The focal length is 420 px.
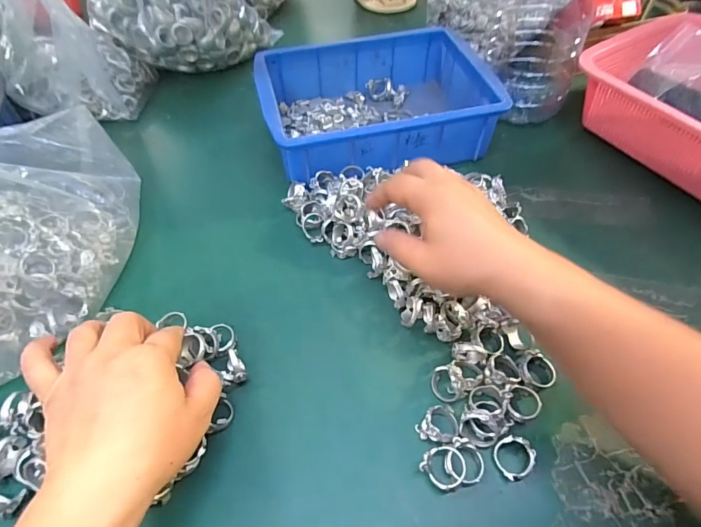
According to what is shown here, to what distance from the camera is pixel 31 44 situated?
1.571 feet

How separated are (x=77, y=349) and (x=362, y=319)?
201 mm

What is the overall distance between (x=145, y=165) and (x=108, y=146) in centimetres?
4.8

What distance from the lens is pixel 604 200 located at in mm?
436

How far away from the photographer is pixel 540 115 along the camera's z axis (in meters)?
0.50

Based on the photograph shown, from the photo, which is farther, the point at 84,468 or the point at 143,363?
the point at 143,363

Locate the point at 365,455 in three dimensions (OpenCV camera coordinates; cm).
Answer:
(1.0, 13.2, 29.0)

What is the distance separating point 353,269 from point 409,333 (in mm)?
78

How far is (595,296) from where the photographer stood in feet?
0.79

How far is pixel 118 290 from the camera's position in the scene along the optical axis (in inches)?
14.71

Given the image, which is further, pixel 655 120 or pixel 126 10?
pixel 126 10

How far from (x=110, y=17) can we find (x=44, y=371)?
0.47 meters

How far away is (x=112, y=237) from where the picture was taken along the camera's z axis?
1.271 ft

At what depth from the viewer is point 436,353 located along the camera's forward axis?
336 millimetres

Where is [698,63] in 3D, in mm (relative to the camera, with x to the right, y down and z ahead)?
(376, -216, 455)

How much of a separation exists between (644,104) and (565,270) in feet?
0.92

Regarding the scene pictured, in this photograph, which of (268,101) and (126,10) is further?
(126,10)

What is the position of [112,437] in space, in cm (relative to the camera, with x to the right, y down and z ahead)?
(-12.0, 8.8, 21.4)

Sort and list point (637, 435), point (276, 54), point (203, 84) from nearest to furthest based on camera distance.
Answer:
point (637, 435) → point (276, 54) → point (203, 84)

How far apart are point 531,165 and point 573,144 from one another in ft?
0.21

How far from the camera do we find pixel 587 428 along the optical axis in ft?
0.98

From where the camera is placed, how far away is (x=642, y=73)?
1.566ft

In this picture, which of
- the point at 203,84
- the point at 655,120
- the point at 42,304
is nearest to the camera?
the point at 42,304
